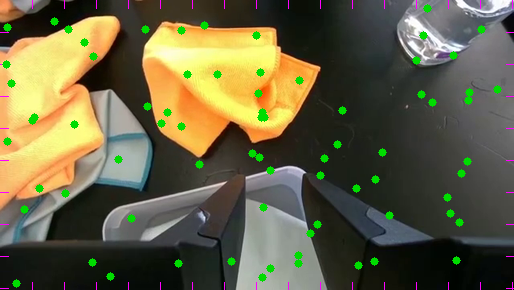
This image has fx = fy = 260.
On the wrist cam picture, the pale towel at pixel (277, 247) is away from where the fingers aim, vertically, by 4.5in down.
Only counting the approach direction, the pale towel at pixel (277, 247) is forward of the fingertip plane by 3.7in.
